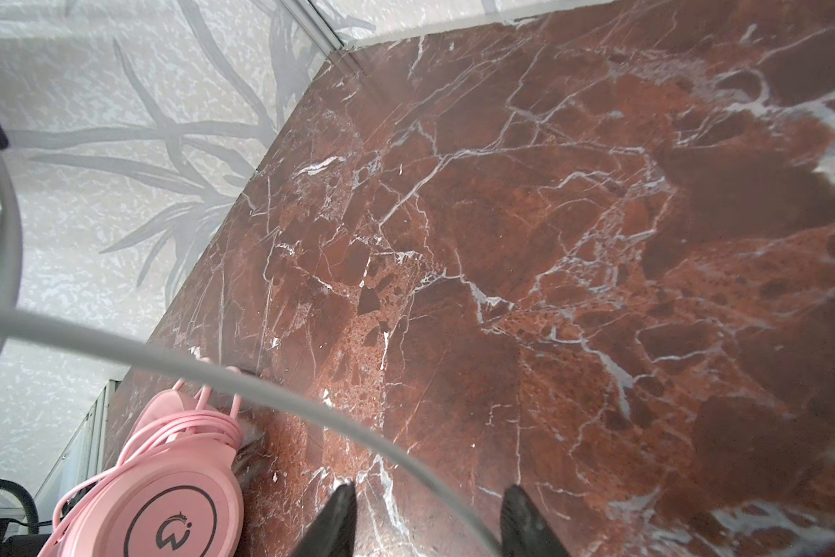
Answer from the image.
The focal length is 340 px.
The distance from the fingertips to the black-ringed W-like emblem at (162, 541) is 23.3 cm.
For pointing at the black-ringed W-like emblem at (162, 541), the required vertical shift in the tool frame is down.
